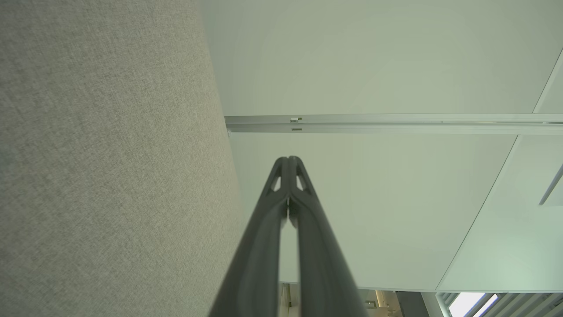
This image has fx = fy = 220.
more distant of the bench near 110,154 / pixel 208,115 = pixel 208,115
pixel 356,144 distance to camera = 73 centimeters
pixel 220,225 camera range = 36 centimeters
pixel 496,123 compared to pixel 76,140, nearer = pixel 76,140
